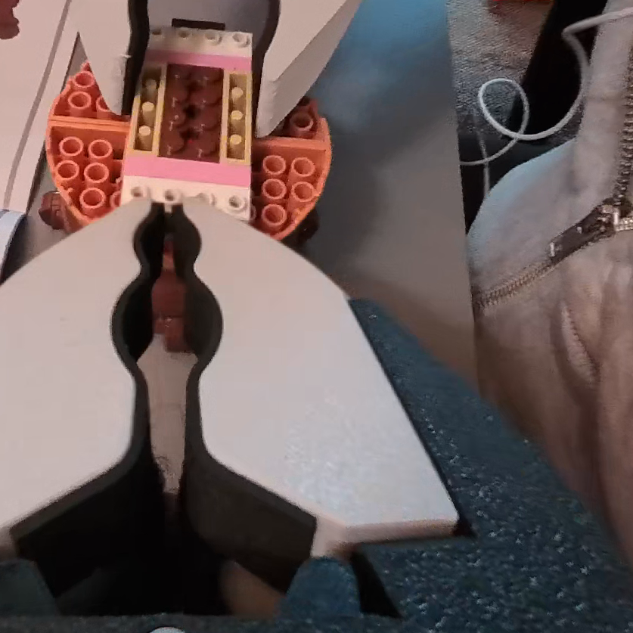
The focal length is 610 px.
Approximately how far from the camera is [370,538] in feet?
0.23

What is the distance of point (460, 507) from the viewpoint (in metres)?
0.07

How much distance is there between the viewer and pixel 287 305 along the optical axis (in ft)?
0.32

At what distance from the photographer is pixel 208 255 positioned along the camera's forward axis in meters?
0.10

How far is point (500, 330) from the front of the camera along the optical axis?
24.6cm

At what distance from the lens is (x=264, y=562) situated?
0.08 metres

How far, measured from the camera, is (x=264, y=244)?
0.11 metres

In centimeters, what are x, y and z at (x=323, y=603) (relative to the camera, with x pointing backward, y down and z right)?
(-6.2, 2.6, 0.0)

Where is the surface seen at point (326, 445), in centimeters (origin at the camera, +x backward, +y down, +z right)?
(-7.7, 1.5, 0.0)

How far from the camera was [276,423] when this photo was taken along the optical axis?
0.257 ft

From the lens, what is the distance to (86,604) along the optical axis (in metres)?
0.17
